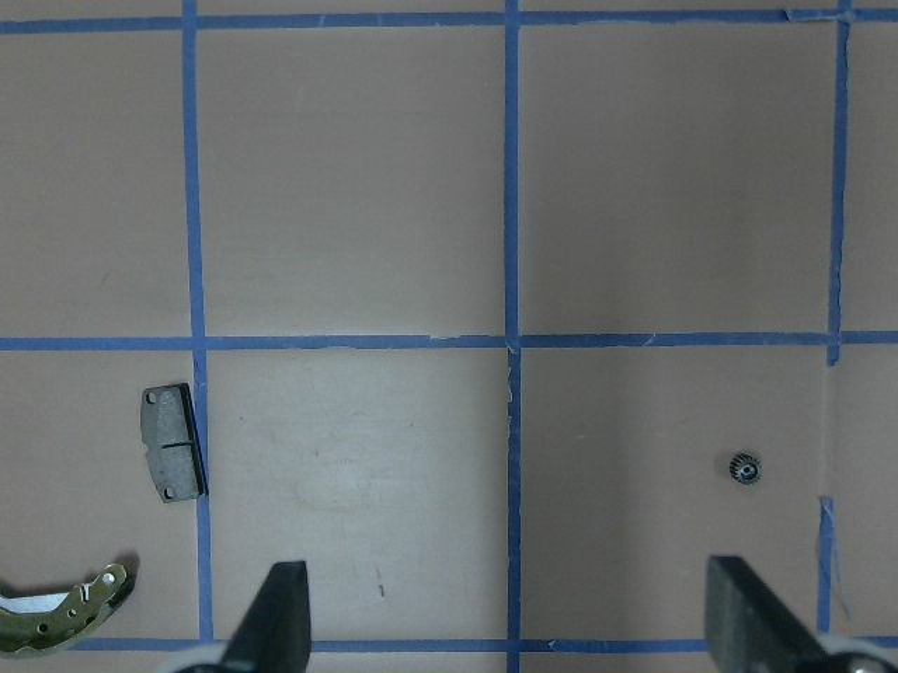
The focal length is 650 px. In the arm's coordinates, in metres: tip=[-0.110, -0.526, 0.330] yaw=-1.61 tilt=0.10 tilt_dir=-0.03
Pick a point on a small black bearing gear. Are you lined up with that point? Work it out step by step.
Small black bearing gear: pixel (744, 466)
Spot straight below the gripper: (474, 407)
Gap right in the image ≈ 0.203 m
Gap up in the image ≈ -0.048 m
Image right, in the arm's axes = (cos(yaw), sin(yaw)) = (cos(-1.61), sin(-1.61)) = (-0.039, -0.999)
Image up, in the arm's axes = (-sin(yaw), cos(yaw)) = (0.999, -0.039)
Move = gap right × image right + gap up × image up = 0.203 × (-0.039, -0.999) + (-0.048) × (0.999, -0.039) = (-0.056, -0.201) m
Goal = tip + move = (-0.110, -0.526) + (-0.056, -0.201) = (-0.166, -0.727) m
Length of the move = √((-0.056)² + (-0.201)²) = 0.209 m
Lined up (within 0.02 m)? 0.209 ≥ 0.02, so no
